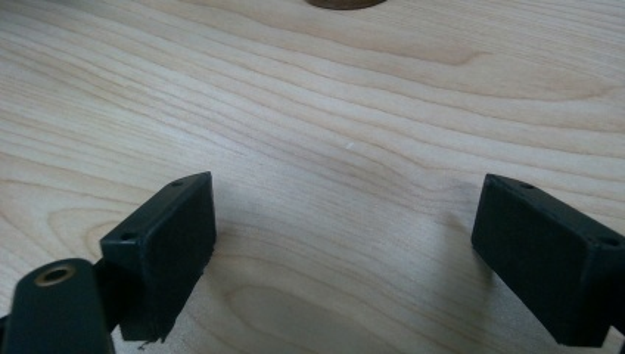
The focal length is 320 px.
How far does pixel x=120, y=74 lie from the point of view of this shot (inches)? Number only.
5.4
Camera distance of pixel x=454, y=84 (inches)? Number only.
5.2
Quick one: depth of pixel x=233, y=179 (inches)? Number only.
4.5
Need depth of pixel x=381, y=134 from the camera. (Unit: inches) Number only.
4.8
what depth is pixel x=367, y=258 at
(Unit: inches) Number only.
3.9
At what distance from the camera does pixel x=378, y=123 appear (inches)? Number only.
4.9
